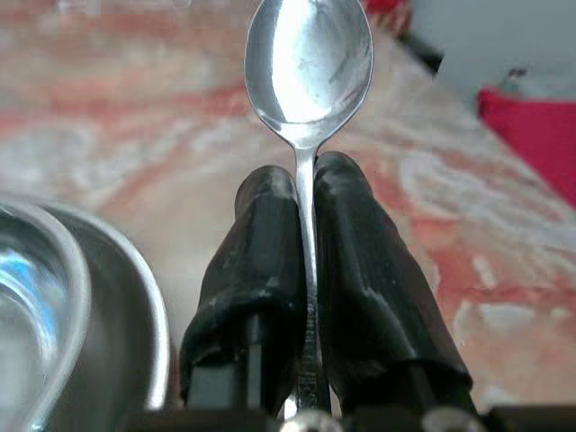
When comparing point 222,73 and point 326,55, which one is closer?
point 326,55

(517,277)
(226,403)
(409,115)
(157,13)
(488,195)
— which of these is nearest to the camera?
(226,403)

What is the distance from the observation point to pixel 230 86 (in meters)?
0.36

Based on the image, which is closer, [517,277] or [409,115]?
[517,277]

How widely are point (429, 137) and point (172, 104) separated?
0.24 m

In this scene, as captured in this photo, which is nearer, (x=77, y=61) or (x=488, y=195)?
(x=488, y=195)

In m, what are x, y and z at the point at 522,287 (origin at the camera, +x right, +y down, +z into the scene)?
(0.142, 0.045, 0.214)

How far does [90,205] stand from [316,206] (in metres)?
0.18

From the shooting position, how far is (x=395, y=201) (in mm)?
260

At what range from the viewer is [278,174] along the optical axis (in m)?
0.09

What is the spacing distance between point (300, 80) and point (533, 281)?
0.652 ft

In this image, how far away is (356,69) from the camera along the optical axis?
0.11m

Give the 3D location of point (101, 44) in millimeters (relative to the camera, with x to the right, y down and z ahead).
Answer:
(-210, -192, 409)

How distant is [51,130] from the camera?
0.27m

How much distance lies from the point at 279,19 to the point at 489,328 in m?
0.18

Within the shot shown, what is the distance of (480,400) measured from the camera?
0.16 metres

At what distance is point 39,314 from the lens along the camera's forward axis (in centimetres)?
14.2

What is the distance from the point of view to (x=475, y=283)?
0.21 meters

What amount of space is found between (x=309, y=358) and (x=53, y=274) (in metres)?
0.12

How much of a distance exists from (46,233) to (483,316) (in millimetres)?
215

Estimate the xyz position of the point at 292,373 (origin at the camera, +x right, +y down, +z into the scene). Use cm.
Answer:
(0.1, 3.0, 6.7)

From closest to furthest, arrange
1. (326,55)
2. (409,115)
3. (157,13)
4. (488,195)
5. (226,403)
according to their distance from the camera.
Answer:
1. (226,403)
2. (326,55)
3. (488,195)
4. (409,115)
5. (157,13)

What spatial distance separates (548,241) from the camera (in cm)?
24.8
